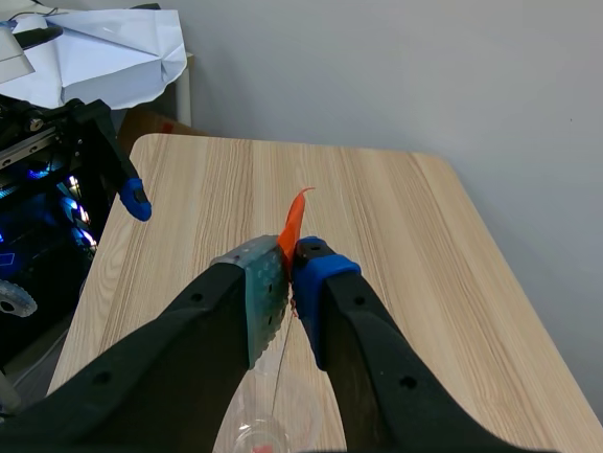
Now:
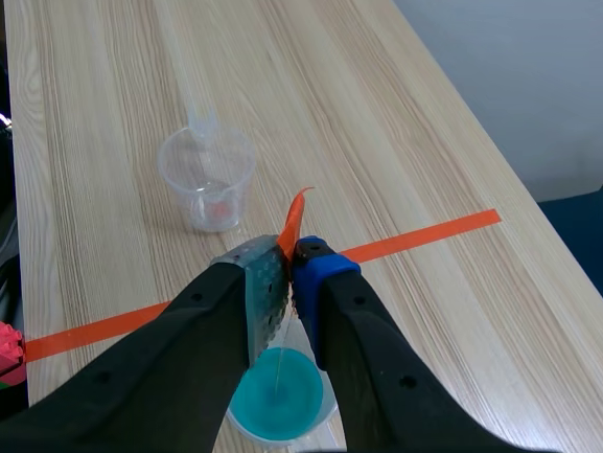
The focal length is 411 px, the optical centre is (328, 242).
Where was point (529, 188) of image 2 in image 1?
out of view
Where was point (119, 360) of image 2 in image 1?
on the gripper
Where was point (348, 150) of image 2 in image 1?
hidden
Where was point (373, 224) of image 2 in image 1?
out of view
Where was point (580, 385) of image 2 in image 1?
out of view
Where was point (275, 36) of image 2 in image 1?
[362, 246]
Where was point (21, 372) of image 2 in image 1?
out of view
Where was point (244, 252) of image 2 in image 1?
on the gripper
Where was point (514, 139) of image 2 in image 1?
[599, 371]
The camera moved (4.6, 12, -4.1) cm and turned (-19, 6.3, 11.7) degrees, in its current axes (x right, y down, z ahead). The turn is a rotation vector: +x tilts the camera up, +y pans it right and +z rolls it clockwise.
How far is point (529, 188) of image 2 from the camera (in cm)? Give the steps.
Match in image 1: out of view, so can't triangulate
Depth by eye ≈ 120.7 cm
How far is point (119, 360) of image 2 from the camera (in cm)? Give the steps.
Match in image 1: it moves with the camera, so can't triangulate
Depth by eye ≈ 6.8 cm
